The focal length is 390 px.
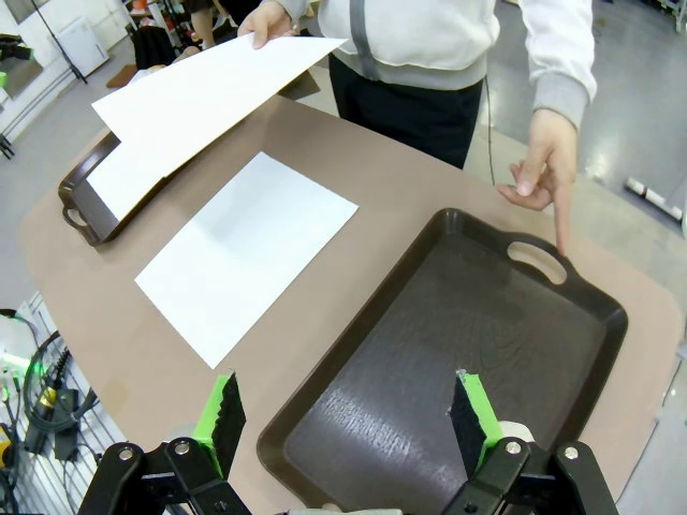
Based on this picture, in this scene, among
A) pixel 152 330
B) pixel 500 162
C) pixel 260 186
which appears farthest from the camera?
pixel 500 162

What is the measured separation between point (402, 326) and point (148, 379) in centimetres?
34.6

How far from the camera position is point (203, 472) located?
84mm

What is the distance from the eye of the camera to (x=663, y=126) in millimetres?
1648

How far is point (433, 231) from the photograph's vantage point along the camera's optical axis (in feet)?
1.579

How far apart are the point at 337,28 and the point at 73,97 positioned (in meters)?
3.655

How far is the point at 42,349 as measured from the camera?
65.4 centimetres

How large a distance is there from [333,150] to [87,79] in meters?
3.840

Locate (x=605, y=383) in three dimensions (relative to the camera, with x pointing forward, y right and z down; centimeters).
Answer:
(35.2, 29.0, 12.9)

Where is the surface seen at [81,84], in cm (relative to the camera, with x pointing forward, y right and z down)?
(290.3, -267.0, -185.4)

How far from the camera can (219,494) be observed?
0.251 ft

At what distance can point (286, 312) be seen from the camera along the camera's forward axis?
0.483 meters

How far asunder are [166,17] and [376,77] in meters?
2.654

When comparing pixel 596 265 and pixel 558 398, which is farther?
pixel 596 265

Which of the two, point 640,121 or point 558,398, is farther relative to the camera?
point 640,121

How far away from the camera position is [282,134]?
0.638 m

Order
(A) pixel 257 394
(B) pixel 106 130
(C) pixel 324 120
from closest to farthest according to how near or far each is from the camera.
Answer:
1. (A) pixel 257 394
2. (C) pixel 324 120
3. (B) pixel 106 130

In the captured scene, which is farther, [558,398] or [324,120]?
[324,120]

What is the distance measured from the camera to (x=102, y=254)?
582 mm

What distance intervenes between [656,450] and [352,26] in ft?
5.198

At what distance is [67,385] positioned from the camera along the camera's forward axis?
0.629m

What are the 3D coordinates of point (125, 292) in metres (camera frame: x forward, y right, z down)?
(0.537, -0.348, 0.037)

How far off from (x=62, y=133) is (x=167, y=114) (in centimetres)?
320.8
